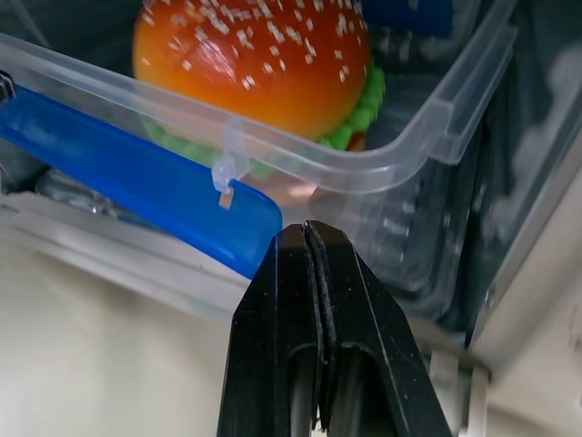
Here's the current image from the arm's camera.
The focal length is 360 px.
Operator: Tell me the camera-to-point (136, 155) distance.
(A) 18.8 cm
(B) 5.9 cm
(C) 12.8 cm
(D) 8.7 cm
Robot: (C)
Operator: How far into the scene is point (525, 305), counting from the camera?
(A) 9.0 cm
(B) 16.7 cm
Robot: (A)
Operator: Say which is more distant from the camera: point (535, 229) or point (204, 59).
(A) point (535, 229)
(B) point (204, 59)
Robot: (B)
